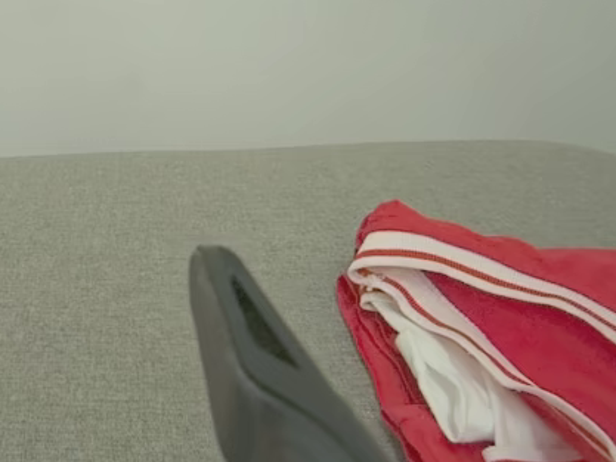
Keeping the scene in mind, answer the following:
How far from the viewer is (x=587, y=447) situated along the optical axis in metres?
0.241

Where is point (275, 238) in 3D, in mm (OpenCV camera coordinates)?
(-16, 3, 373)

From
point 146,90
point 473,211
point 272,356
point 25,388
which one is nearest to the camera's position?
point 272,356

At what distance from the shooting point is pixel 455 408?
25.7 cm

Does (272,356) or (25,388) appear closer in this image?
(272,356)

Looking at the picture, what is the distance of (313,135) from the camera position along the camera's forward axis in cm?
69.0

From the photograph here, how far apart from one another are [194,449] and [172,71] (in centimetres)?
44.8

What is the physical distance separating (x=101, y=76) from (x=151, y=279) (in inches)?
13.61

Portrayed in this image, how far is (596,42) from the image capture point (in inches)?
28.23

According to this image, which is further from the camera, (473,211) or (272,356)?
(473,211)

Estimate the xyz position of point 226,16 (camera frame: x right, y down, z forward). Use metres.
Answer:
(-0.067, -0.180, 0.621)

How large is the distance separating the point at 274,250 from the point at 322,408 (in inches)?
10.98

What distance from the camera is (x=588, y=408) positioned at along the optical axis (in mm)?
260

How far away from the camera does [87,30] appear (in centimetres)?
59.3

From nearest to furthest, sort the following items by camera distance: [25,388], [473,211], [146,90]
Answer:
[25,388] → [473,211] → [146,90]

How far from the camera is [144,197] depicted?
1.324 ft

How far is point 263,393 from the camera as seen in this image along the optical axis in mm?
86

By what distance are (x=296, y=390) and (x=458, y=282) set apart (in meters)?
0.223

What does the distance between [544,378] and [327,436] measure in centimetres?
20.4

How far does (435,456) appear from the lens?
24.6 centimetres

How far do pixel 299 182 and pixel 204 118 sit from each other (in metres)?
0.242

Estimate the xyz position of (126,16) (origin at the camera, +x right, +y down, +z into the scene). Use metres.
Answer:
(-0.148, -0.181, 0.598)

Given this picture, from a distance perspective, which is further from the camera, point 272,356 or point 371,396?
point 371,396
